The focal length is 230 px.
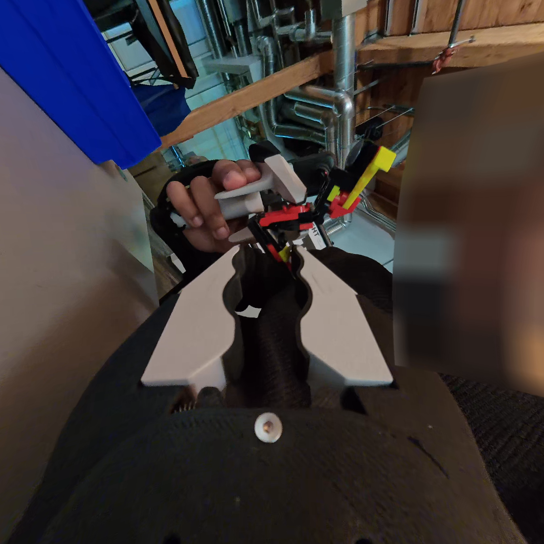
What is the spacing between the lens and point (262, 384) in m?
0.22

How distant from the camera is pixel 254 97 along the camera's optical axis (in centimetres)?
247.4

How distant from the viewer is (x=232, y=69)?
13.054 feet

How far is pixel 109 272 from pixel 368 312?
0.773ft

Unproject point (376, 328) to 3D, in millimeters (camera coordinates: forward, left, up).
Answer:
(79, -36, -20)

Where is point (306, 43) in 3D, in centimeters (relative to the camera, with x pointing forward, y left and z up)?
(294.9, -44.5, 295.6)

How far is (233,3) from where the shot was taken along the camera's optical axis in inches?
144.24

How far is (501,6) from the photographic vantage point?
5.614 ft

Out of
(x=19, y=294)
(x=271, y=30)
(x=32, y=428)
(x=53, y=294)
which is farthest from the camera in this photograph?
(x=271, y=30)

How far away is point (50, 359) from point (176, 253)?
0.19m

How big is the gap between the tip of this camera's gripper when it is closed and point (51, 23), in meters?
0.32

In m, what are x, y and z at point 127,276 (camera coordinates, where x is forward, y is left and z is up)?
(0.249, 0.158, -0.004)

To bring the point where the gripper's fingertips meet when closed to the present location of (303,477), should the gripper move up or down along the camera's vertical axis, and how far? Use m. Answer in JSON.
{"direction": "down", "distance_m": 0.053}

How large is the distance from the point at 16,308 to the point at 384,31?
3707 millimetres

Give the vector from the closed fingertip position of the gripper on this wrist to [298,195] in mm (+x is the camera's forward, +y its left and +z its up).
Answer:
(-17, -16, 31)

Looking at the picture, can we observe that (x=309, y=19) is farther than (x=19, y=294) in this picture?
Yes

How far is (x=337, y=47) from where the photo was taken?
2187 mm

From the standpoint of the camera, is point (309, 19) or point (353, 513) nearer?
point (353, 513)

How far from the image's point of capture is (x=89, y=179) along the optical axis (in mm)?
293

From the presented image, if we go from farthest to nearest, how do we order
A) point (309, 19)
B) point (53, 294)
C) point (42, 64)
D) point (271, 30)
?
point (271, 30) → point (309, 19) → point (42, 64) → point (53, 294)

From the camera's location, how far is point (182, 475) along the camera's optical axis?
4.3 centimetres

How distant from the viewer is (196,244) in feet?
0.84

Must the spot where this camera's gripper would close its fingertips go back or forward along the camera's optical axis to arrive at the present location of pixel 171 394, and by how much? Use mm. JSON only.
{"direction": "back", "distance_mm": 93}

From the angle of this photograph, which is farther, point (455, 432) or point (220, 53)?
point (220, 53)

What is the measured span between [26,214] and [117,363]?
17.0 centimetres

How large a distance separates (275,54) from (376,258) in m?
3.26

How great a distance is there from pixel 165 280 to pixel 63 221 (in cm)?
33.8
